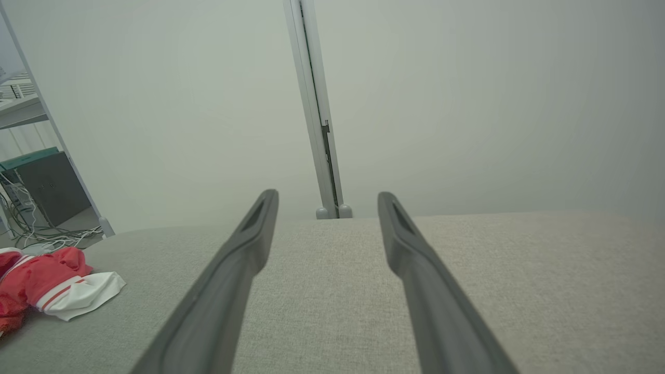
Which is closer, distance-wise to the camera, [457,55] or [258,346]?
[258,346]

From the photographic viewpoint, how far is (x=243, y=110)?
0.716m

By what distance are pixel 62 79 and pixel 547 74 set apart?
1399 mm

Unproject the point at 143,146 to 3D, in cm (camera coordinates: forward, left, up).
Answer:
(84.2, 62.9, 13.0)

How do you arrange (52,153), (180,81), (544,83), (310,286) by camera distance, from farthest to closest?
(52,153) → (180,81) → (544,83) → (310,286)

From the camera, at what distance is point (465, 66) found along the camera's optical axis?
1.864ft

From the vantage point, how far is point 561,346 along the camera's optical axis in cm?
19.9

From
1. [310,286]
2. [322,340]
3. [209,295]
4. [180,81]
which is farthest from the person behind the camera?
[180,81]

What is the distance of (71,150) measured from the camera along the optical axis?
36.30 inches

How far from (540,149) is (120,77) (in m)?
1.182

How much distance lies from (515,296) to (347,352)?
179 mm

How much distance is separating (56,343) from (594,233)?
701 millimetres

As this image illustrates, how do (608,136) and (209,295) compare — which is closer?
(209,295)

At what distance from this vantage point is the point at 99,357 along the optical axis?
0.848ft

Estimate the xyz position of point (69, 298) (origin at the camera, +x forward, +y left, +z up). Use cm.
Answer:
(31.3, 34.0, -14.8)

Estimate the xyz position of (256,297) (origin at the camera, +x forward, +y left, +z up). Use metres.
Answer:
(0.303, 0.088, -0.135)

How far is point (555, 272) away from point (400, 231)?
307 millimetres

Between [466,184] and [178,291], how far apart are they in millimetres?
676

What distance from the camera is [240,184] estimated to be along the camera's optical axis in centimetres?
82.0

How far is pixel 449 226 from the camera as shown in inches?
15.71

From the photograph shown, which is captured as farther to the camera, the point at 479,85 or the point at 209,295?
the point at 479,85

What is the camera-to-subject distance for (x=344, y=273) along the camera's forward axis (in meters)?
0.321

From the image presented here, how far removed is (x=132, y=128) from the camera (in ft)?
2.697
